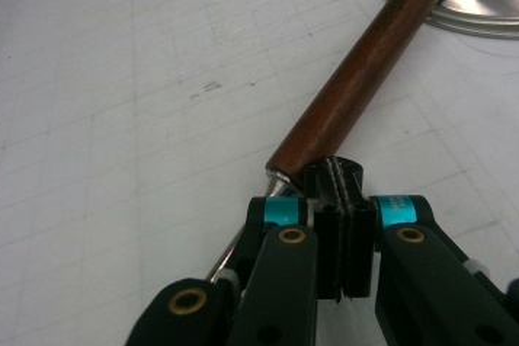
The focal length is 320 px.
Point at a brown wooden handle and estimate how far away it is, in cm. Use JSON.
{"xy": [314, 140], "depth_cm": 9.4}
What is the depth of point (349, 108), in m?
0.098
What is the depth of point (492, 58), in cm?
12.7
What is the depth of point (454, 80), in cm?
12.5
